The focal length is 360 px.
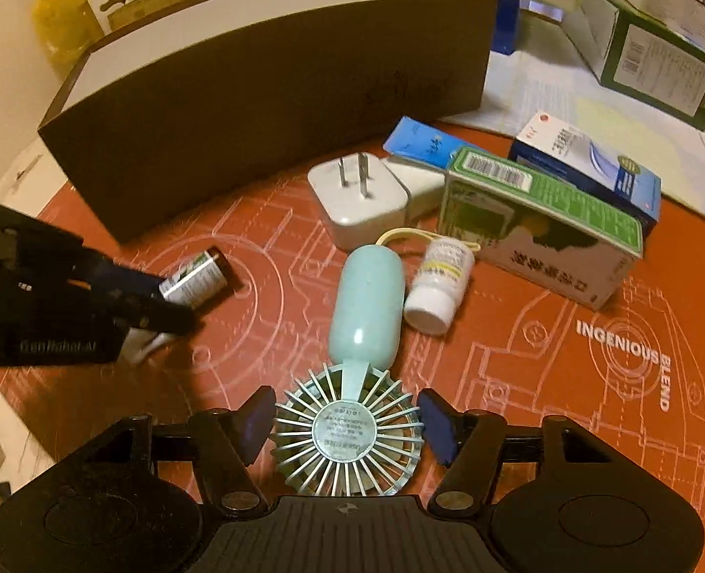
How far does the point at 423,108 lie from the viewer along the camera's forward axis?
10.93 inches

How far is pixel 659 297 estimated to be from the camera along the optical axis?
18.9cm

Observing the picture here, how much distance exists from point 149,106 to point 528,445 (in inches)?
9.62

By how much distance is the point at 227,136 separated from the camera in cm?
22.3

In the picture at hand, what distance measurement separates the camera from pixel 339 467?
110mm

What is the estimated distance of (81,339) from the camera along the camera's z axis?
4.43 inches

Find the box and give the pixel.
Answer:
[270,97]

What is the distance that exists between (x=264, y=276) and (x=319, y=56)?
0.486 ft

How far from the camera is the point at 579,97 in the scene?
0.323 meters

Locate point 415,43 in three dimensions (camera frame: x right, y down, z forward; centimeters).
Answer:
(4.6, -17.9, 22.2)

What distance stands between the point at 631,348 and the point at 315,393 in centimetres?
19.0

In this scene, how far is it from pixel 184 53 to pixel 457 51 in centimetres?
20.3

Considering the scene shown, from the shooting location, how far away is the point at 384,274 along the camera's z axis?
0.565 feet

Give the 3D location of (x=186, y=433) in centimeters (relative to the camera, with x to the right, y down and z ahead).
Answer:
(-4.3, 3.7, 8.2)

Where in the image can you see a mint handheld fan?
(365, 302)

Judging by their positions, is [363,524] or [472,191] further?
[472,191]

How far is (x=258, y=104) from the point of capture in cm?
21.4

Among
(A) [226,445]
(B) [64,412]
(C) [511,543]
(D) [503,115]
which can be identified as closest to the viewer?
(C) [511,543]

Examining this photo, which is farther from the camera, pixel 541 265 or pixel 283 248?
pixel 283 248
